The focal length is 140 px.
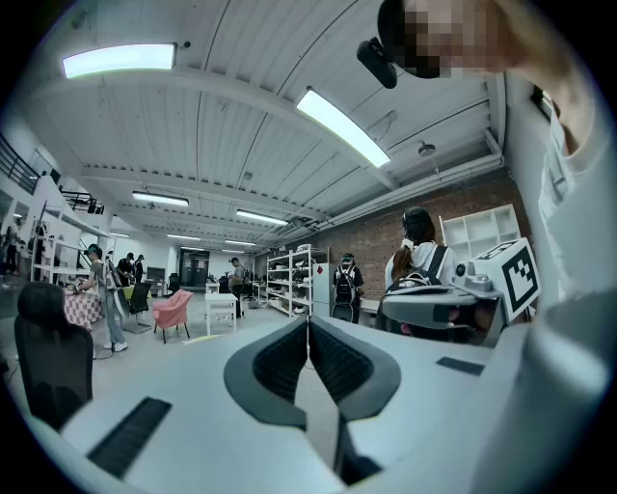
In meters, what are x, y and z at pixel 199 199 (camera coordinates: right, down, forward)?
(-2.518, -1.091, 2.835)

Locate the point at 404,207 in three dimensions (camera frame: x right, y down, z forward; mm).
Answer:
(1785, -707, 2352)

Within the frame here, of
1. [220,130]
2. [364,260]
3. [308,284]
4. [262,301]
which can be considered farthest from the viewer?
[262,301]

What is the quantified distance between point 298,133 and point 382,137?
104.9 centimetres

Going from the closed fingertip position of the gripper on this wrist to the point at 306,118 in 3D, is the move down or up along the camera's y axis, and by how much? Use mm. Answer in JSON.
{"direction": "up", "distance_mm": 1288}

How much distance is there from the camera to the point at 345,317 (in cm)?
204.4

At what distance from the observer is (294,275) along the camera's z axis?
439.3 cm

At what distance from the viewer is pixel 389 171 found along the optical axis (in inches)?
80.58

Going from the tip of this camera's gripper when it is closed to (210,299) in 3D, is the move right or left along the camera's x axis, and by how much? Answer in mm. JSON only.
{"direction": "left", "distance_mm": 1817}

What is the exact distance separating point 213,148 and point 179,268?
6.557 meters

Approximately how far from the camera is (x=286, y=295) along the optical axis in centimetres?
423.6

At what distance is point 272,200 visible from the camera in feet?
9.919

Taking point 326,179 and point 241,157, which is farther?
point 326,179

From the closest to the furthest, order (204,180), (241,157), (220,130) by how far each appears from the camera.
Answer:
1. (220,130)
2. (241,157)
3. (204,180)

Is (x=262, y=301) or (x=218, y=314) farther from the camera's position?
(x=262, y=301)

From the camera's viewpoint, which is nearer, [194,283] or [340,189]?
[340,189]

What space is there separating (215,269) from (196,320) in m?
3.660

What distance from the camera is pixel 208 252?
6443 mm

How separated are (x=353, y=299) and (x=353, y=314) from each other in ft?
0.707

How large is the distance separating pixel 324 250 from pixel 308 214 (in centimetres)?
102.3

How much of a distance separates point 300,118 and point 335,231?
9.429 feet

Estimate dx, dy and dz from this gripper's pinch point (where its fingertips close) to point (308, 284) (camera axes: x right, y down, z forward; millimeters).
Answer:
(1, 869, 3344)

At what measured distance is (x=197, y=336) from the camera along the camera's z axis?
2.238 metres

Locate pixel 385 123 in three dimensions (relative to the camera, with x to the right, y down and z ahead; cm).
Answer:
(88.4, -140.7, 124.7)

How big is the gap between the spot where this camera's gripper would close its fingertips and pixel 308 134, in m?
2.032

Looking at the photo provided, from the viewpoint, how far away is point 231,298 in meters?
2.652

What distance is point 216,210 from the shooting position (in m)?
3.507
